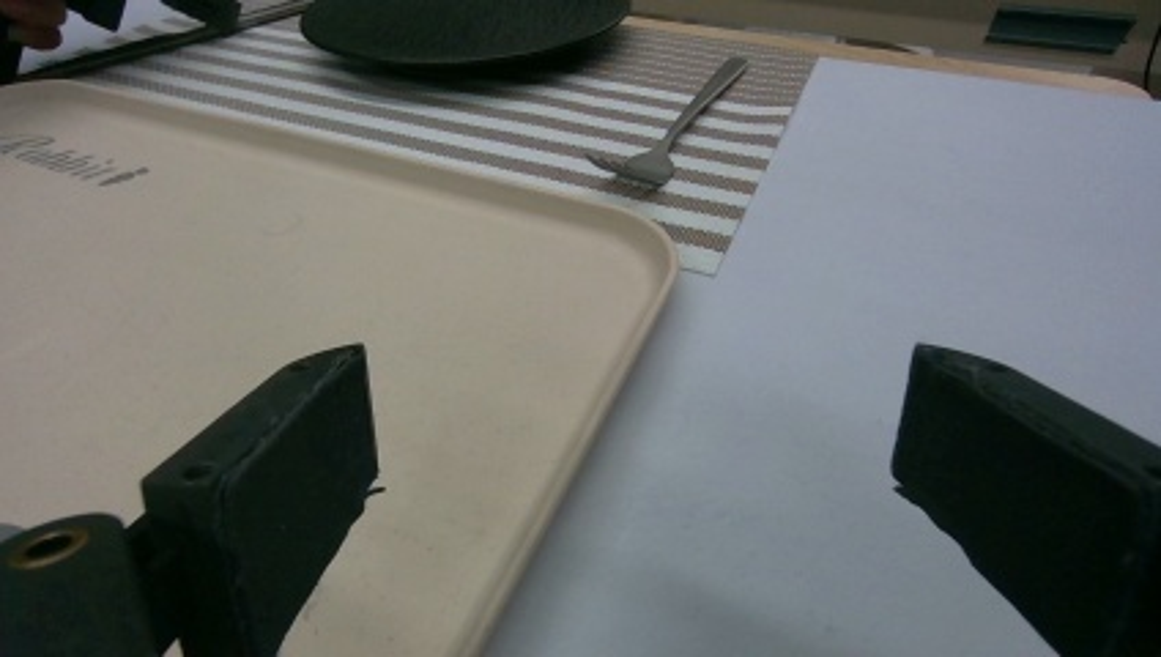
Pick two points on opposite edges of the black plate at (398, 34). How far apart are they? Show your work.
Actual size ~ 17.3 cm
Opposite edges: (305, 34), (598, 34)
Apparent size = 598 - 305 = 293 px
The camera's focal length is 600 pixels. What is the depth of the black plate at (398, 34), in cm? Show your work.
Depth = focal length * actual size / apparent size = 600 * 17.3 / 293 = 35.4 cm
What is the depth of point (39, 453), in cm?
15.9
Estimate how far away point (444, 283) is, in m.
0.209
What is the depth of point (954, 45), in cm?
118.0
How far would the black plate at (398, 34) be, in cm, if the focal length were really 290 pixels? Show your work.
Depth = focal length * actual size / apparent size = 290 * 17.3 / 293 = 17.1 cm
